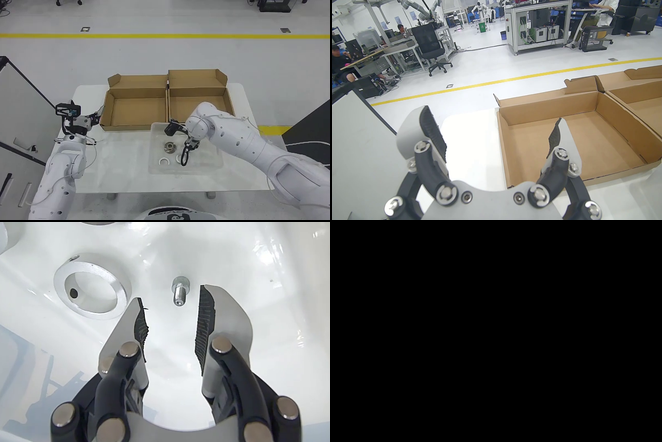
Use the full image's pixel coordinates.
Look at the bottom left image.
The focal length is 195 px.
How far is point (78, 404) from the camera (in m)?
0.07
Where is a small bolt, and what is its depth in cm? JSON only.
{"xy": [178, 290], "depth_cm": 13.5}
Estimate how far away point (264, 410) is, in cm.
6.5
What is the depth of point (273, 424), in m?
0.07
